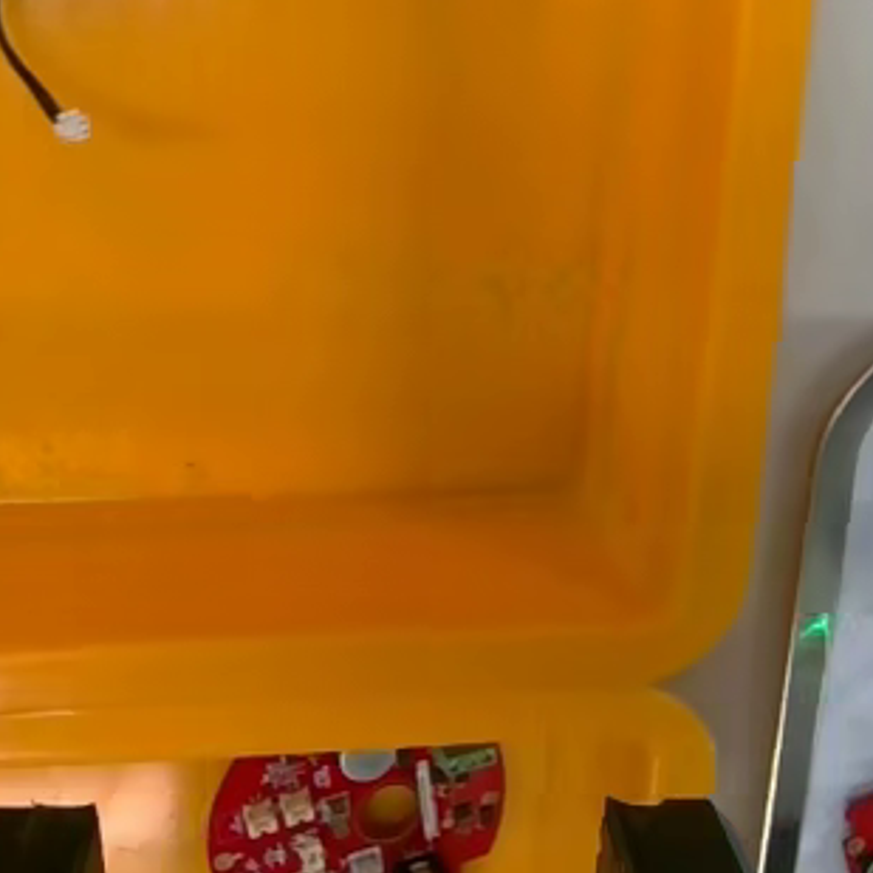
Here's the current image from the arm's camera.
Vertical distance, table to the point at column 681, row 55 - 3.5 cm
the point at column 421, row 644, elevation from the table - 6.5 cm
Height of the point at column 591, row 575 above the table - 4.4 cm
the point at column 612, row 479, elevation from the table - 1.5 cm
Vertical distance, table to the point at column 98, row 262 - 0.0 cm
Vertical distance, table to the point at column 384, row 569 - 3.6 cm
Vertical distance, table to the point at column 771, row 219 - 6.5 cm
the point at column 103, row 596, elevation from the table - 4.2 cm
